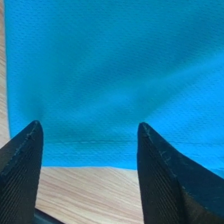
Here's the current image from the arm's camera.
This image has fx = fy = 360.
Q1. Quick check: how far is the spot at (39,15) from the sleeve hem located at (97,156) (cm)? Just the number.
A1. 7.4

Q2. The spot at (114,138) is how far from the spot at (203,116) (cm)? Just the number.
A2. 4.0

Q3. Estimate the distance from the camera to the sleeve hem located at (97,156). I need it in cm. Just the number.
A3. 17.0

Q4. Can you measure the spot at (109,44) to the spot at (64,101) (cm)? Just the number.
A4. 3.2

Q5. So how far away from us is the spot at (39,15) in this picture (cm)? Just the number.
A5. 12.4

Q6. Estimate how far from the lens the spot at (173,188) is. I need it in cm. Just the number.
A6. 8.5

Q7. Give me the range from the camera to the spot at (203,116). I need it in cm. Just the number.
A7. 15.7

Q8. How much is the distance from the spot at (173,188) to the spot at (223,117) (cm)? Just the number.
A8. 8.1

